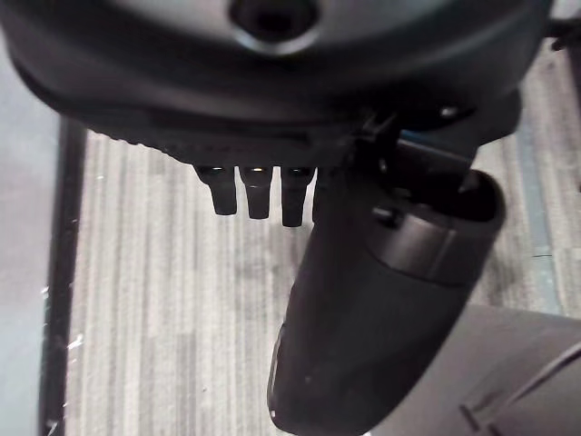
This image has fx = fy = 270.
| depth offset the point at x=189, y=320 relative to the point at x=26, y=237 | 12.1 cm |
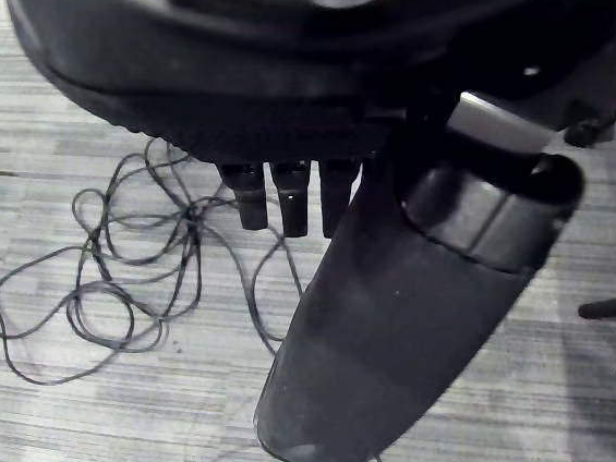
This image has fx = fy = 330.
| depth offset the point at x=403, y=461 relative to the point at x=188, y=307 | -10.3 cm |
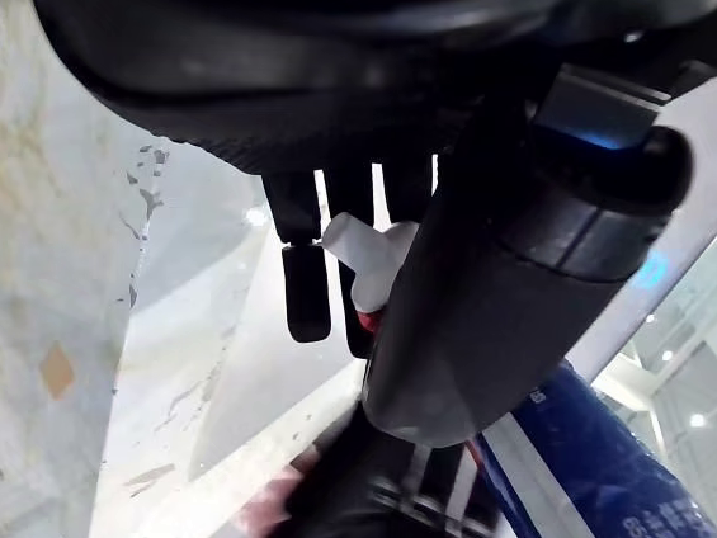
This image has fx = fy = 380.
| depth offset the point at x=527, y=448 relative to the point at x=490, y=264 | 3.5 cm |
